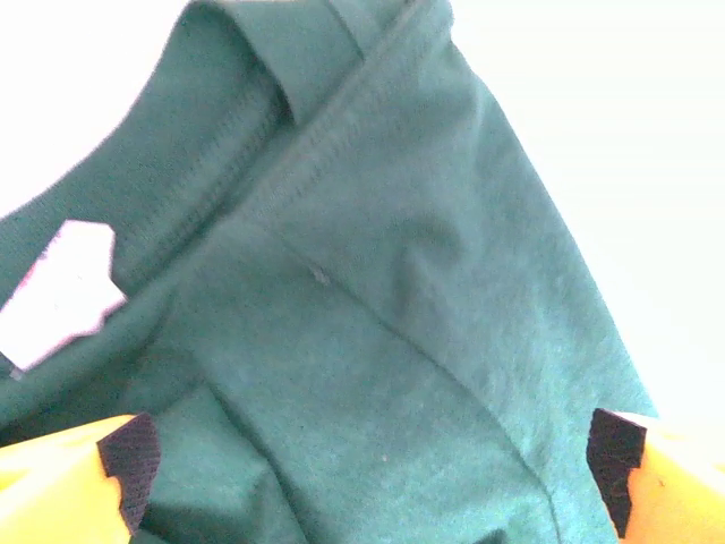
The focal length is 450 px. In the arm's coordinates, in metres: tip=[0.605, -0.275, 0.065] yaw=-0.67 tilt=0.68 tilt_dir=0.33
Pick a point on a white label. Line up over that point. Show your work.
White label: at (62, 297)
Going straight down, the gripper lands at: (326, 411)
Error right in the picture ≈ -0.063 m
Error up in the picture ≈ 0.030 m
Picture right, in the arm's axes = (cos(yaw), sin(yaw)) = (cos(-0.67), sin(-0.67)) = (0.784, -0.621)
Picture up, in the arm's axes = (-sin(yaw), cos(yaw)) = (0.621, 0.784)
Move = error right * picture right + error up * picture up = -0.063 * (0.784, -0.621) + 0.030 * (0.621, 0.784) = (-0.031, 0.063) m
Target = tip + move = (0.605, -0.275) + (-0.031, 0.063) = (0.574, -0.212) m
Length of the move = sqrt((-0.031)^2 + 0.063^2) = 0.070 m
Lined up to begin with (within 0.02 m)? 0.070 >= 0.02, so no
